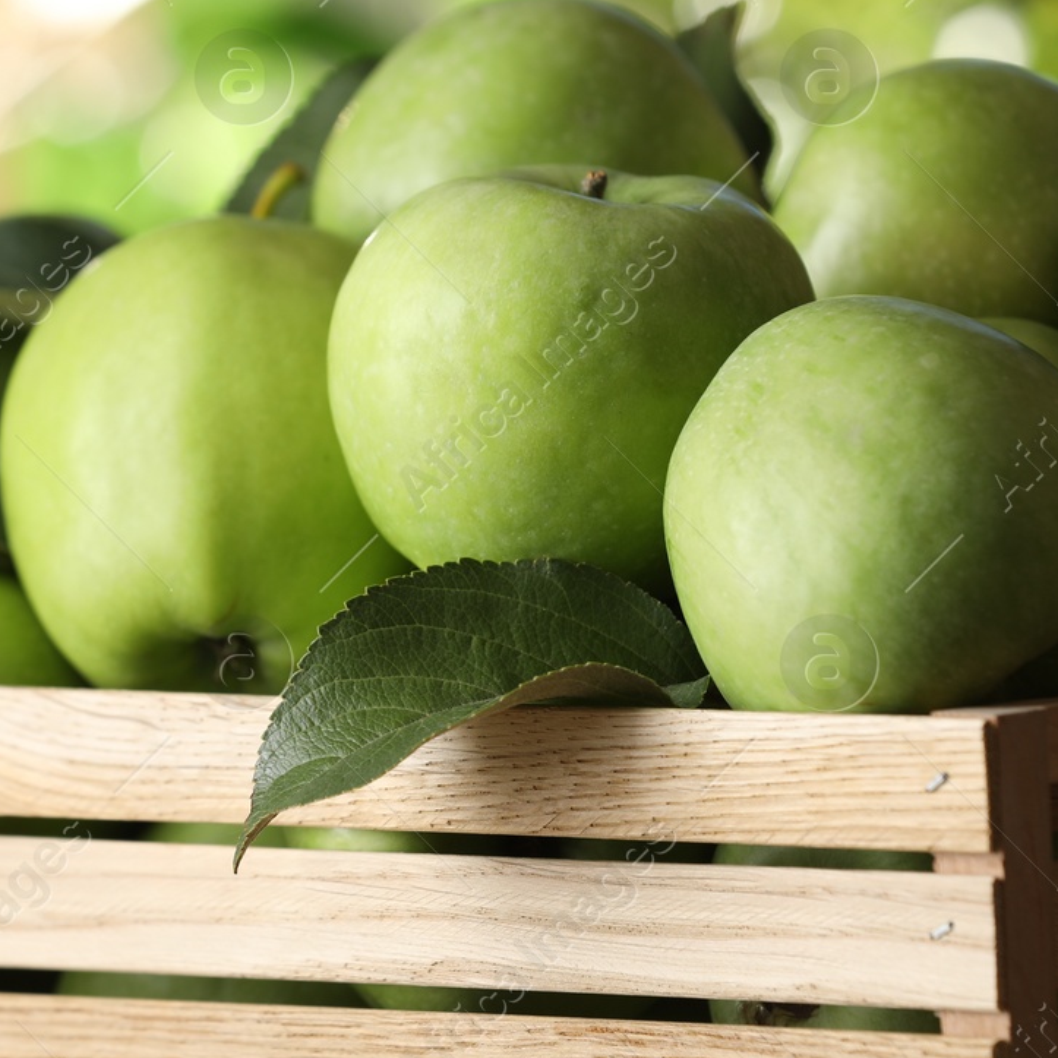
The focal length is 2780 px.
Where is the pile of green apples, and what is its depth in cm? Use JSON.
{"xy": [615, 409], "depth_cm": 43.0}
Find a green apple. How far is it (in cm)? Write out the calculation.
Pixel: (543, 359)
Edge pixels: (365, 499), (744, 199)
Size in the image = sqrt((744 - 365)^2 + (499 - 199)^2) = 483 px
Real size: about 7.5 cm
Distance from the camera = focal length * real size / size in the image = 2780 * 7.5 / 483 = 43.2 cm
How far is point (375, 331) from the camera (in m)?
0.439
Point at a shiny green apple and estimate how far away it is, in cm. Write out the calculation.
Pixel: (185, 460)
Edge pixels: (170, 684), (204, 221)
Size in the image = sqrt((204 - 170)^2 + (684 - 221)^2) = 464 px
Real size: about 7.8 cm
Distance from the camera = focal length * real size / size in the image = 2780 * 7.8 / 464 = 46.7 cm
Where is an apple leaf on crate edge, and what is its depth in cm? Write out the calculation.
Pixel: (463, 668)
Edge pixels: (262, 738), (673, 612)
Size in the image = sqrt((673 - 262)^2 + (738 - 612)^2) = 430 px
Real size: about 6.2 cm
Distance from the camera = focal length * real size / size in the image = 2780 * 6.2 / 430 = 40.1 cm
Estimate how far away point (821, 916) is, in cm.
38.4
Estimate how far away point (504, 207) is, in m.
0.438
